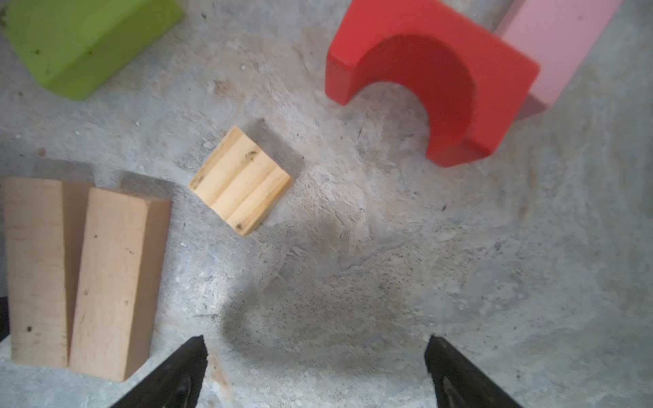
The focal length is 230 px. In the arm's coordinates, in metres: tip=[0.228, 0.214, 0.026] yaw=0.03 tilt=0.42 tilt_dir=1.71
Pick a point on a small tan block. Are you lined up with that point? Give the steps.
Small tan block: at (239, 183)
Spot straight below the gripper: (314, 331)
Offset right in the picture ≈ -0.029 m
Offset up in the picture ≈ 0.064 m
Picture right, in the arm's axes = (cos(yaw), sin(yaw)) = (cos(0.03), sin(0.03)) = (1.000, 0.030)
Picture up, in the arm's axes = (-sin(yaw), cos(yaw)) = (-0.030, 1.000)
Move = offset right × picture right + offset up × picture up = -0.029 × (1.000, 0.030) + 0.064 × (-0.030, 1.000) = (-0.031, 0.063) m
New position = tip + move = (0.228, 0.214) + (-0.031, 0.063) = (0.197, 0.277) m
Length of the move = √((-0.031)² + 0.063²) = 0.070 m
Lined up (within 0.02 m)? 0.070 ≥ 0.02, so no
